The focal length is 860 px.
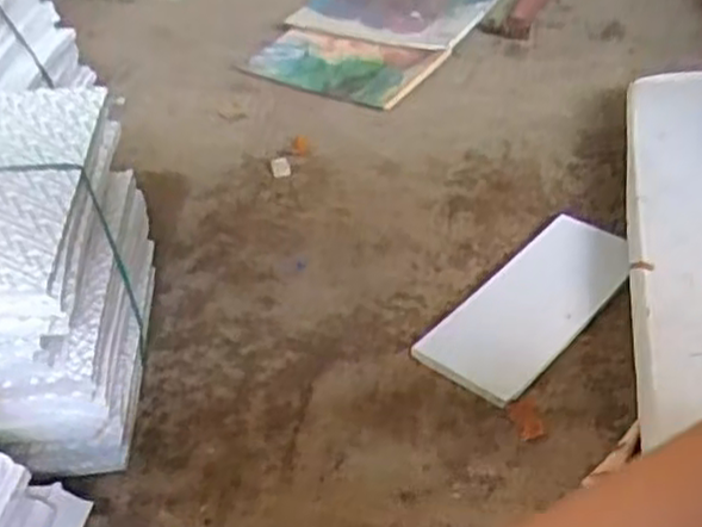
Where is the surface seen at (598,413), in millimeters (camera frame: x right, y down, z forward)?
(236, 142, 788)

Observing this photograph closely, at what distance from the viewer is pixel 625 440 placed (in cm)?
73.1

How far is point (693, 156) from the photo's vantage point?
3.202 ft

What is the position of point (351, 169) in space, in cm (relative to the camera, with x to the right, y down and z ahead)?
(0.3, -11.9, 111.8)

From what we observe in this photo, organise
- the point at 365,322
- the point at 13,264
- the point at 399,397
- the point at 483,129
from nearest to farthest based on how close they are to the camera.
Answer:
the point at 13,264
the point at 399,397
the point at 365,322
the point at 483,129

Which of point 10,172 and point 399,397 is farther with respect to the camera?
point 399,397

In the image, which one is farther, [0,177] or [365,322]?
[365,322]

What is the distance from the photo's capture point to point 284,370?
865 millimetres

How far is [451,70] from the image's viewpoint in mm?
1326

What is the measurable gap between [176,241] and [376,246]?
0.235m

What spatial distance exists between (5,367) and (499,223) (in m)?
0.551

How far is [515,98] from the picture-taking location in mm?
1177

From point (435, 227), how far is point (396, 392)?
247 mm

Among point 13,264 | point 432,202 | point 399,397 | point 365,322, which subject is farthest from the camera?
point 432,202

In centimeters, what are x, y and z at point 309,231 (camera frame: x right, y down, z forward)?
(-4.8, -3.7, 104.4)

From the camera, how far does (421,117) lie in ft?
4.078

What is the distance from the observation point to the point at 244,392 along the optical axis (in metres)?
0.842

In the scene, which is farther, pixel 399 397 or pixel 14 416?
pixel 399 397

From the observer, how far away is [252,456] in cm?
79.0

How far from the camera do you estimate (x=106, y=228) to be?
80.4cm

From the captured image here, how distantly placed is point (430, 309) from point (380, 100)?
45.3 cm

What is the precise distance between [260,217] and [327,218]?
0.082 meters

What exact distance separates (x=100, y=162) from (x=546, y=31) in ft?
2.869
